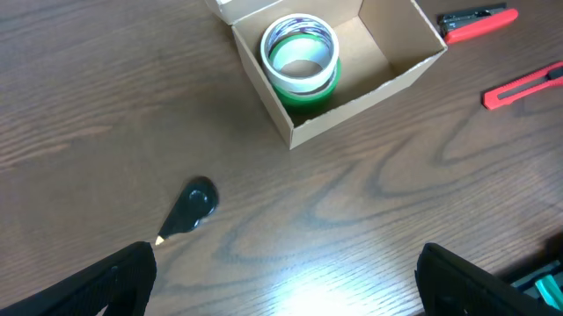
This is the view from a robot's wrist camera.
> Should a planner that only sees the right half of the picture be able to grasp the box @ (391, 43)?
yes
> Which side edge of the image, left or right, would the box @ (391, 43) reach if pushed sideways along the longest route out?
left
